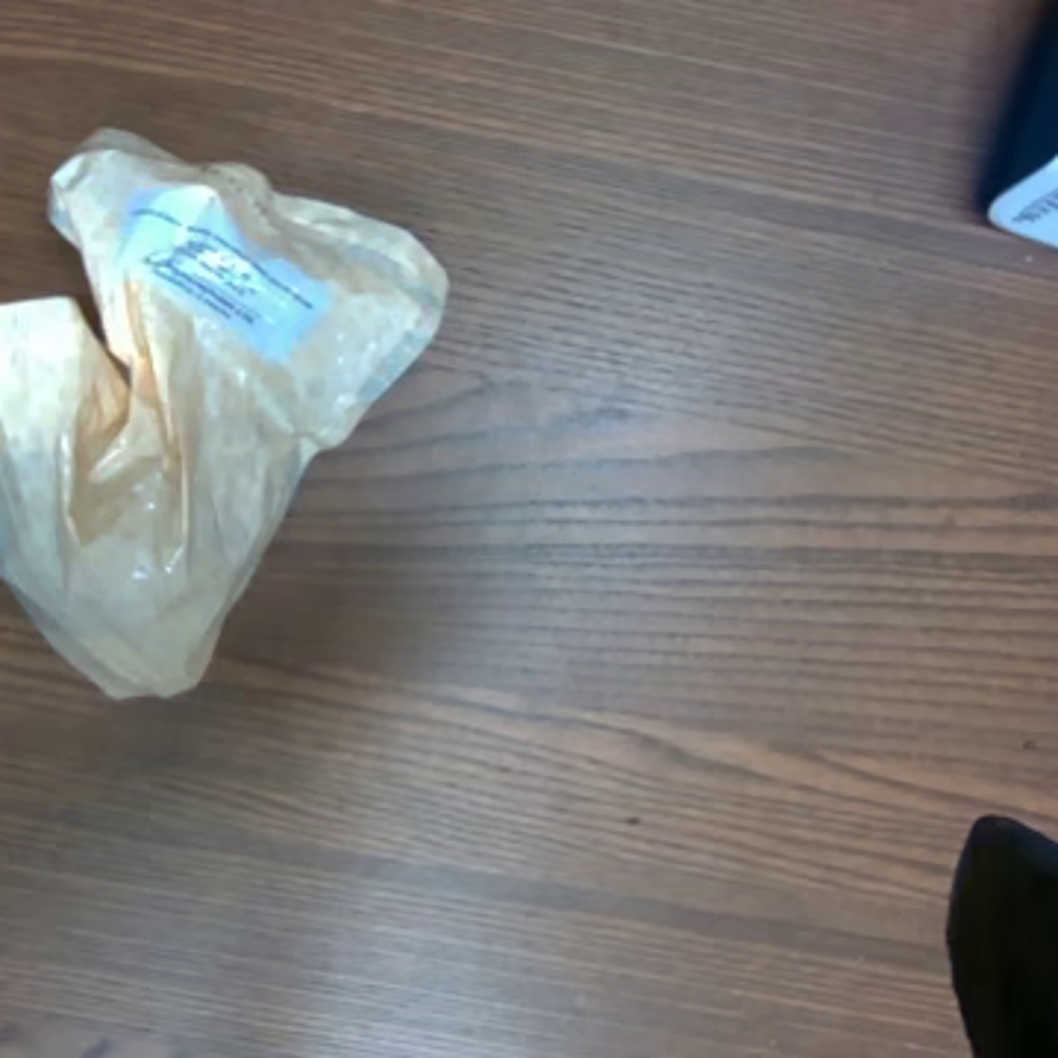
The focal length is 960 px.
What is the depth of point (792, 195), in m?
0.371
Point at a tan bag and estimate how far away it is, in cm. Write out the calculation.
Position in the image: (116, 456)
Endpoints: (1, 573), (266, 185)
Apparent span = √((266 − 1)² + (573 − 185)²) = 470 px
Actual span ≈ 15.9 cm
Distance = focal length × actual span / apparent span = 960 × 15.9 / 470 = 32.5 cm
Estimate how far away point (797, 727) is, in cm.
38.7
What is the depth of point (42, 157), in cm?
35.5
